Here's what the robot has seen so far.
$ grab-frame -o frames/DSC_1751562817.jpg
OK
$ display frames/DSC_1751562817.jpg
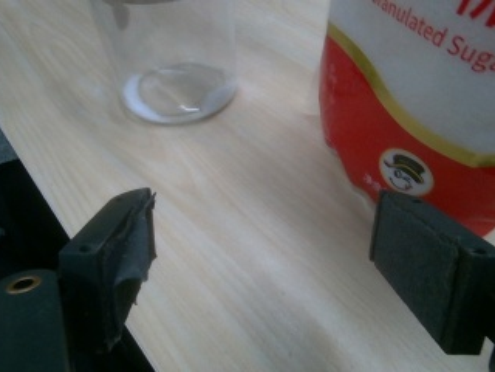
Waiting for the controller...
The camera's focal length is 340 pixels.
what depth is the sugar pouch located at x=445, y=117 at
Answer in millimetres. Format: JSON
{"estimate_mm": 110}
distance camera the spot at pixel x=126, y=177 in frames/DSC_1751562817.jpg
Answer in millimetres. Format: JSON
{"estimate_mm": 191}
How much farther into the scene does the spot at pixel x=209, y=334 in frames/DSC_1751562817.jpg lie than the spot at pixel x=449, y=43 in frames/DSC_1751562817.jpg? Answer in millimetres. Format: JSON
{"estimate_mm": 40}
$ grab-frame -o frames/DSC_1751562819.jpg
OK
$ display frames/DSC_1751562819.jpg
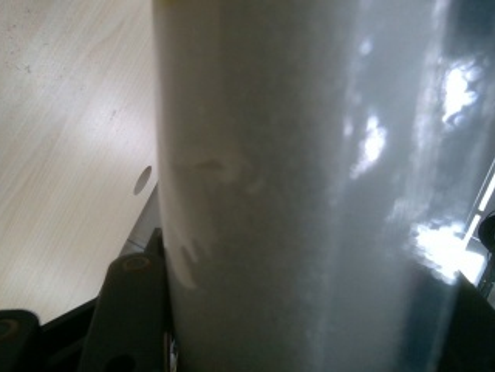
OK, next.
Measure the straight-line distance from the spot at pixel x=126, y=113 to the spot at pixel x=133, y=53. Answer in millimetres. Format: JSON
{"estimate_mm": 65}
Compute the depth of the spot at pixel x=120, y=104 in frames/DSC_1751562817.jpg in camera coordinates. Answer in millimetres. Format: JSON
{"estimate_mm": 230}
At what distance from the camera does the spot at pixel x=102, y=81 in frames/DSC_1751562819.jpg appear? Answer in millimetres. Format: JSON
{"estimate_mm": 268}
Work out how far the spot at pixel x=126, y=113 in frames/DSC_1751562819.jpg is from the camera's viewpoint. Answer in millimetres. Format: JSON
{"estimate_mm": 336}
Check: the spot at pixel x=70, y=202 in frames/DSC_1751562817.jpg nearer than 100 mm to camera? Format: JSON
{"estimate": false}
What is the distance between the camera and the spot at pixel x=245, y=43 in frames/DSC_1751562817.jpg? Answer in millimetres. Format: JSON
{"estimate_mm": 269}
